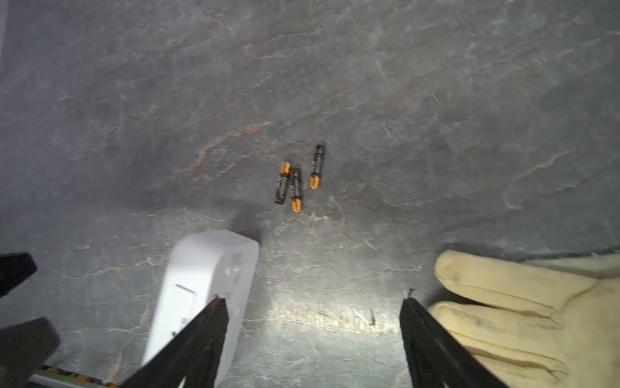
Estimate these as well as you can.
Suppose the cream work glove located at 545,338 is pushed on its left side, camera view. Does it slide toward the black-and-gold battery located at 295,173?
No.
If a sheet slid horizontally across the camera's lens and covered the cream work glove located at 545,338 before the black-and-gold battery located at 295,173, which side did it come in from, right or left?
Right.
